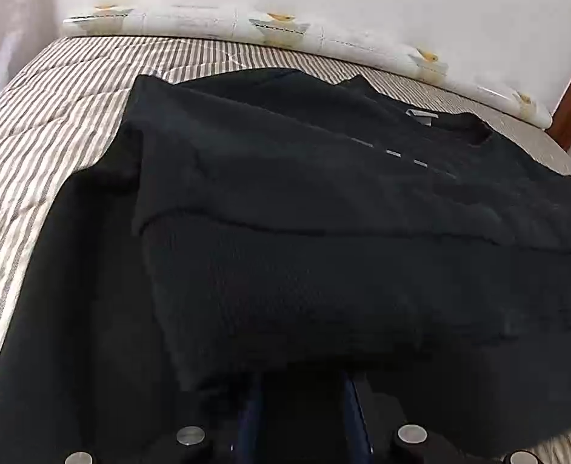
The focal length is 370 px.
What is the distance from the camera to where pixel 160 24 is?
42.1 centimetres

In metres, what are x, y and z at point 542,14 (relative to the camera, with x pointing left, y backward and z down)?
(-0.457, -0.475, -0.411)

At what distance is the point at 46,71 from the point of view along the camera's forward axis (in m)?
0.320

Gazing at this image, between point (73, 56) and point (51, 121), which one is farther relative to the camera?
point (73, 56)

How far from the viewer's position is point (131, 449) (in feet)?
0.343

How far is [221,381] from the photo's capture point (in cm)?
10.3

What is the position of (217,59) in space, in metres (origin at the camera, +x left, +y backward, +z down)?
(0.080, -0.405, -0.205)

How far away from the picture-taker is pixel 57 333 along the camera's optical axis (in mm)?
121

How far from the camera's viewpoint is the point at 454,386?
0.475 feet

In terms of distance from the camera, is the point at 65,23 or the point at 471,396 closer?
the point at 471,396

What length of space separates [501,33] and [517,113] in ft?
0.534

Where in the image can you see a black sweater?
[367, 236]

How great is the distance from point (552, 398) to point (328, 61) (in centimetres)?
48.1

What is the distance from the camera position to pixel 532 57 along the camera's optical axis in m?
0.542

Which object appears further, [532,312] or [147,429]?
[532,312]

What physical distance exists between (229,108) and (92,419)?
182mm

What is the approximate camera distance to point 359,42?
0.497 metres
